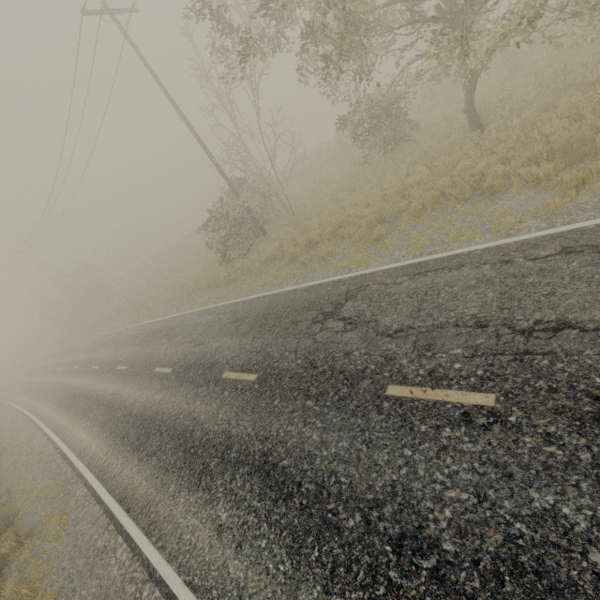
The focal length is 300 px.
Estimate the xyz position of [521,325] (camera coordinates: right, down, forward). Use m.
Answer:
(3.20, 0.37, 4.33)

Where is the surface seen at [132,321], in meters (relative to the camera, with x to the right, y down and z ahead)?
(-12.84, 1.62, 23.02)

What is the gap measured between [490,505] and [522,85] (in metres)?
14.7

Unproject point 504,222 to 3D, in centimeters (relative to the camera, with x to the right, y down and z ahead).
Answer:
(432, -163, 633)

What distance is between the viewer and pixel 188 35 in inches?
518

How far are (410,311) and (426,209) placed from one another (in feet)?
15.0

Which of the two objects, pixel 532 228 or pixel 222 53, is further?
pixel 222 53

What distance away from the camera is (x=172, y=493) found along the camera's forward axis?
6.11 meters

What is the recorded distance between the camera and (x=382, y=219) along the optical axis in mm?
10484

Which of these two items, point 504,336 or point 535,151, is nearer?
point 504,336

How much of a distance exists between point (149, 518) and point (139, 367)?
26.9 ft

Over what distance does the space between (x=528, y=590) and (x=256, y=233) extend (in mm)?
18539

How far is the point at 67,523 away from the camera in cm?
791

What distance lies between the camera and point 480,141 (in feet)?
30.8

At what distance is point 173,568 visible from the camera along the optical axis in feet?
15.9

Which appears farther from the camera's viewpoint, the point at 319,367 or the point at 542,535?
the point at 319,367

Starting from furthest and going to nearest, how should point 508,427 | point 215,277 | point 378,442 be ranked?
1. point 215,277
2. point 378,442
3. point 508,427

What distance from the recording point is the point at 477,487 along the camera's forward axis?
3264mm

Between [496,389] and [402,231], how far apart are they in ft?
20.0

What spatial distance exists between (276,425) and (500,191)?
7.76m

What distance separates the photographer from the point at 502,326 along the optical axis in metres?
4.49

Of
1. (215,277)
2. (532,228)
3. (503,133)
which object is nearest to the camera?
(532,228)
